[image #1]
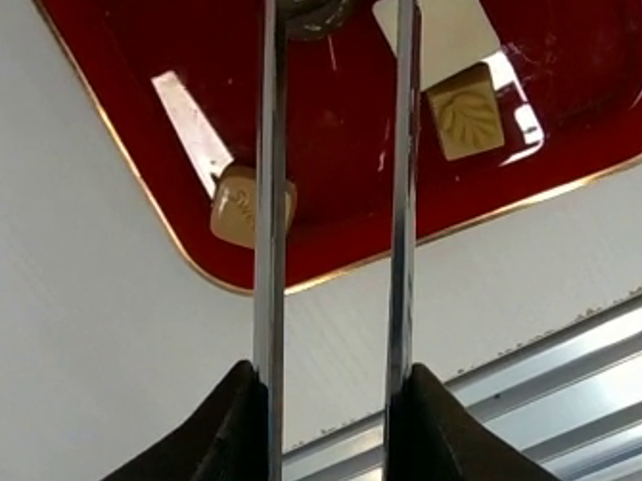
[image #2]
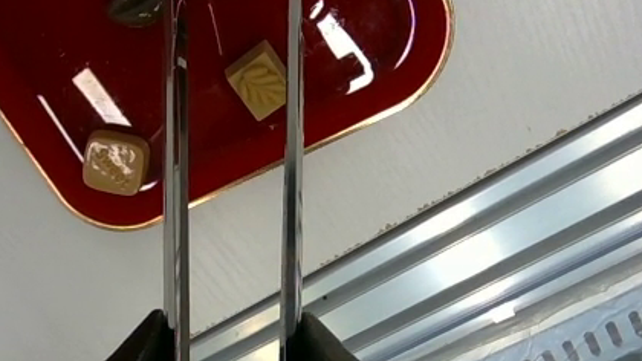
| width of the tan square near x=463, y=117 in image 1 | 1.9 centimeters |
